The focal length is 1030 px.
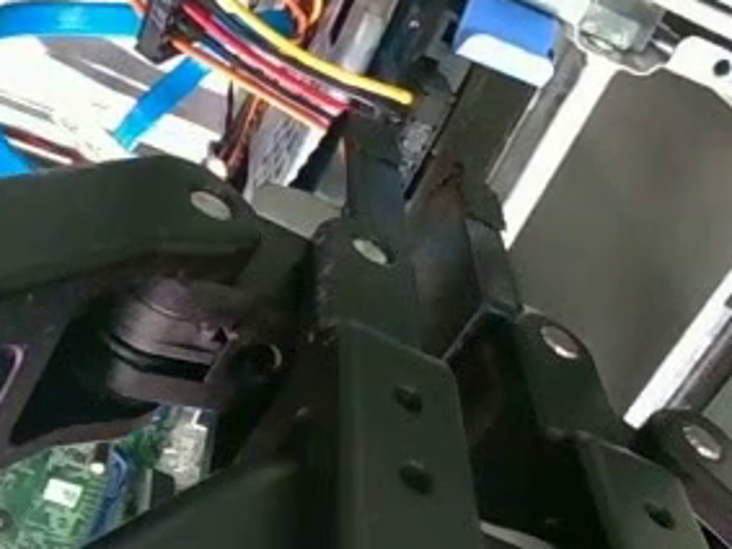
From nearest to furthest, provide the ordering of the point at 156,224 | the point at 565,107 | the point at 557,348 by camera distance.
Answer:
the point at 156,224, the point at 557,348, the point at 565,107

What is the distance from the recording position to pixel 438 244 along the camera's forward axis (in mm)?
147

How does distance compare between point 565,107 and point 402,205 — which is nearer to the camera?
point 402,205

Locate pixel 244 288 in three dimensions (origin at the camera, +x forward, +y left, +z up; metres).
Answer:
(0.115, 0.014, -0.002)

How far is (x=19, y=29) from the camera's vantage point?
7.59 inches

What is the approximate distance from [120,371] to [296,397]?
0.067 ft

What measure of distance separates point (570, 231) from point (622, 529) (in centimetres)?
22.3

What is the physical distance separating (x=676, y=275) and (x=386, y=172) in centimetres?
11.3

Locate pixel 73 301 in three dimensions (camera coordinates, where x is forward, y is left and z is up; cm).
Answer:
(9.2, 2.6, -0.2)

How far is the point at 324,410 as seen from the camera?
90mm

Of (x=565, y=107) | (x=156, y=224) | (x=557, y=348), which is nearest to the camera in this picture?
(x=156, y=224)

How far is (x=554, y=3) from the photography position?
6.66 inches

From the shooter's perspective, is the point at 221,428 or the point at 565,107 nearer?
the point at 221,428

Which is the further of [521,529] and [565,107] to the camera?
[565,107]

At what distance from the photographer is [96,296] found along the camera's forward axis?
0.314 feet

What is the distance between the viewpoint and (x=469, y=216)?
0.481ft

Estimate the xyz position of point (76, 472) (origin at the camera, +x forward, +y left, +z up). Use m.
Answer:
(0.395, 0.112, -0.076)

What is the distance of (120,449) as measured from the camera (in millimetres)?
386

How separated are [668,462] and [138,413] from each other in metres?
0.059

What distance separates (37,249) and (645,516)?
0.193ft

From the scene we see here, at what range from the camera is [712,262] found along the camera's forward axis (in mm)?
215

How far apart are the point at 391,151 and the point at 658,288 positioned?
116mm

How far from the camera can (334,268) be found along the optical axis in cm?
11.6
